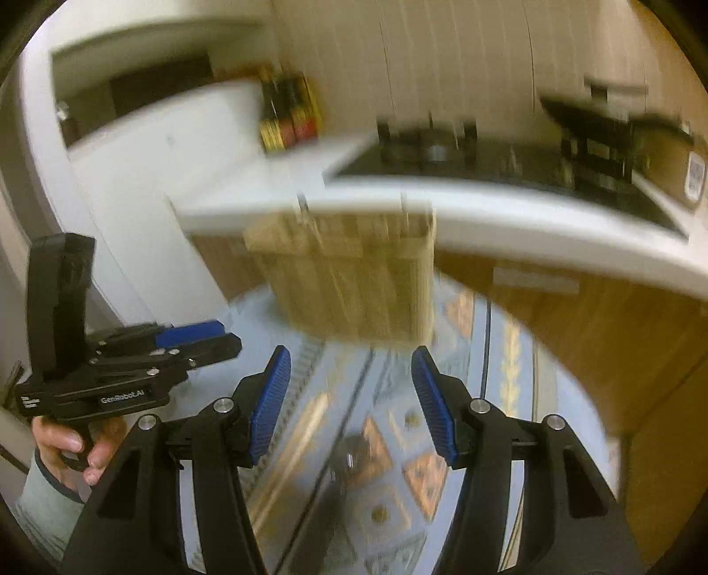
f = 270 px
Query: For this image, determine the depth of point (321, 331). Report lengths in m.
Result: 0.332 metres
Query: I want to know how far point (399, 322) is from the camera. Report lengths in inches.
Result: 10.8 inches
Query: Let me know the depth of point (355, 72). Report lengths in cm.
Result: 66.9 centimetres
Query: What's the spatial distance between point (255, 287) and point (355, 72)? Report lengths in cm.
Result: 72.6 centimetres
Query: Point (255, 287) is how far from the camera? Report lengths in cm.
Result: 59.8 centimetres
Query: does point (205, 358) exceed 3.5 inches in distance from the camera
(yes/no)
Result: yes
